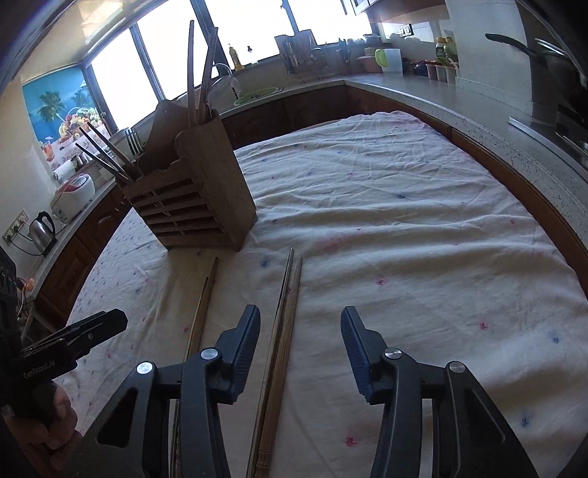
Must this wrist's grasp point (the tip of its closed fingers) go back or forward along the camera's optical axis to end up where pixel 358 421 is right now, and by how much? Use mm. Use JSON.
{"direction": "back", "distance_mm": 25}

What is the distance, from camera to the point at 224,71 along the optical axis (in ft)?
4.075

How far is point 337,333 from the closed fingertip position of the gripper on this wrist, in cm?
3.9

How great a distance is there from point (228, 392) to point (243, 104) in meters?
1.386

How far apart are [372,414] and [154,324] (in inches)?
8.70

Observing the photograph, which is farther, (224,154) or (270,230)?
(270,230)

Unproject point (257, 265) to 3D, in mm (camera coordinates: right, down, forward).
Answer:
(-40, 12, 218)

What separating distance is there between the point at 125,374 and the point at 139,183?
0.688ft

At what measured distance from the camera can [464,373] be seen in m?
0.058

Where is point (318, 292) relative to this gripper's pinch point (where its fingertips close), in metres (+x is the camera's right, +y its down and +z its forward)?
(0.015, -0.005, 0.049)

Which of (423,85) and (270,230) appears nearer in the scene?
(270,230)

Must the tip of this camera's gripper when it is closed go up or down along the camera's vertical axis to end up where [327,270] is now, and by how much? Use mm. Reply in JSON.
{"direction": "up", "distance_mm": 22}

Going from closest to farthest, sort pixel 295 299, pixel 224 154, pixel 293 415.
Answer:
pixel 293 415, pixel 295 299, pixel 224 154

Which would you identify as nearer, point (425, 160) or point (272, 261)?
point (272, 261)

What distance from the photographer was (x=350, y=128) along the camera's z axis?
1.352ft

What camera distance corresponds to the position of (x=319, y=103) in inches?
40.76

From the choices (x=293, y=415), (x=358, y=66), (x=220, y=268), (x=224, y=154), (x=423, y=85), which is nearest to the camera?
(x=293, y=415)

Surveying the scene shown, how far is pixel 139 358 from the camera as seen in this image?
0.172m

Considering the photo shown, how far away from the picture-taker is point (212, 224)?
0.221 metres

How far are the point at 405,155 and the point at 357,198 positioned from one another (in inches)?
5.21

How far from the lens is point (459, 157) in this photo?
25.6cm

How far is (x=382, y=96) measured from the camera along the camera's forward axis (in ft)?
1.832

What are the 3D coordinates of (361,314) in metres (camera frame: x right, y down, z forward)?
(0.045, 0.045, 0.154)

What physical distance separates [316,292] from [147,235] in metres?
0.344

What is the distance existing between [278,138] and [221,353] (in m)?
0.495

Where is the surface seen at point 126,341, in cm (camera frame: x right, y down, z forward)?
(-20.1, 10.3, 19.2)

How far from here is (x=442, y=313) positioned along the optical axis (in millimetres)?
134
